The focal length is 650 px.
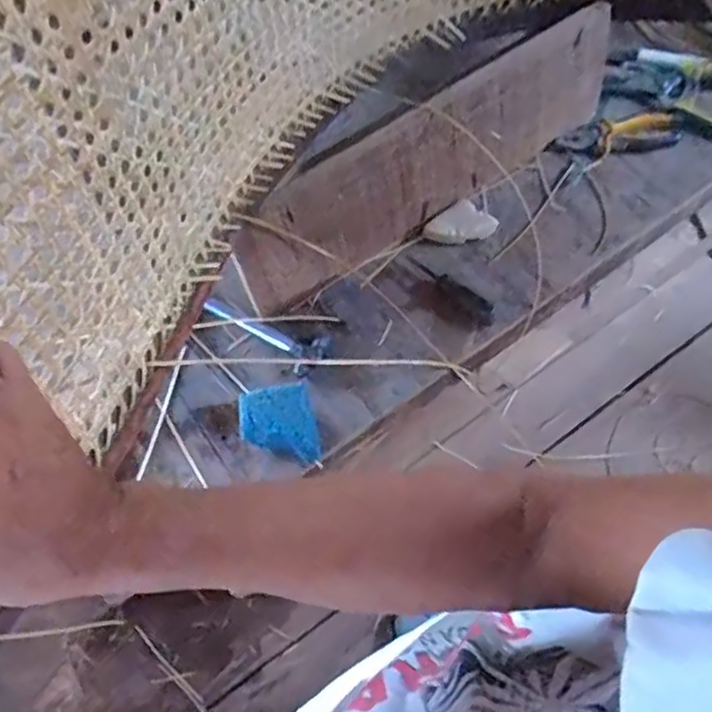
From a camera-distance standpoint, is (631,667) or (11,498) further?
(11,498)

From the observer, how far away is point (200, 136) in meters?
0.507

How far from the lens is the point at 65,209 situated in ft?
1.277

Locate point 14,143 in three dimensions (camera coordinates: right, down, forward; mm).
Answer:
(-183, -114, 343)

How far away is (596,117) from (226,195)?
50.4 centimetres

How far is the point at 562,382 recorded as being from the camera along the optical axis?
1437mm

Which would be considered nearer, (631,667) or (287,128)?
(631,667)

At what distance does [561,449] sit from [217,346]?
2.814ft

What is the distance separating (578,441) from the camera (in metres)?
1.359

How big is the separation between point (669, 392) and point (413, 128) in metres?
1.005

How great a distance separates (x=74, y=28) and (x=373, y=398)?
460 mm

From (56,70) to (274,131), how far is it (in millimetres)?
285

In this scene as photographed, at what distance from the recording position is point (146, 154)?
1.473 feet

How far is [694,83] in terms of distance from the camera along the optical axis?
2.788 ft

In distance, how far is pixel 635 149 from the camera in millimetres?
814

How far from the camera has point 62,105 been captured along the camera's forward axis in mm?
367

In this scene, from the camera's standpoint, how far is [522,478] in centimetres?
38.0

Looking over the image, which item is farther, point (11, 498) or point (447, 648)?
point (447, 648)

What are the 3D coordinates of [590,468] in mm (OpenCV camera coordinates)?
(476, 228, 1338)

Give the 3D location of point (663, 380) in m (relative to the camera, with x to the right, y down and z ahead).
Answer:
(0.654, 0.052, 1.404)

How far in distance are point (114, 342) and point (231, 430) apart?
0.264m

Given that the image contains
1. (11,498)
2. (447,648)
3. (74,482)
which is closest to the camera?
(11,498)

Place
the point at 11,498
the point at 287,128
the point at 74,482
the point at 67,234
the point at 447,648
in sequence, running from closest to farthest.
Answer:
1. the point at 11,498
2. the point at 74,482
3. the point at 67,234
4. the point at 447,648
5. the point at 287,128
